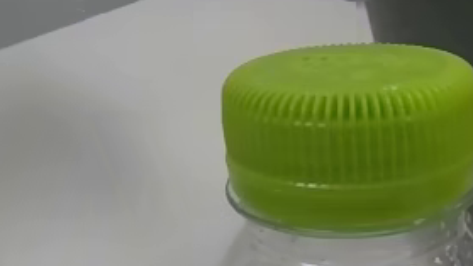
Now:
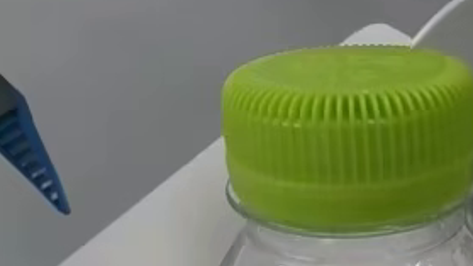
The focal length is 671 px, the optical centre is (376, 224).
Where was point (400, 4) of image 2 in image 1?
hidden
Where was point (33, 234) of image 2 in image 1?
out of view
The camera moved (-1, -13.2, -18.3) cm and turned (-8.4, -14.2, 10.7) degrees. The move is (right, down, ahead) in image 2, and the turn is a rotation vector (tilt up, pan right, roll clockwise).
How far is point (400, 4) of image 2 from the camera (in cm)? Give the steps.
Match in image 1: hidden, so can't triangulate
Depth ~ 199.9 cm
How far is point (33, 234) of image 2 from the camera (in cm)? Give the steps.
Match in image 1: out of view, so can't triangulate
Depth ~ 176.6 cm
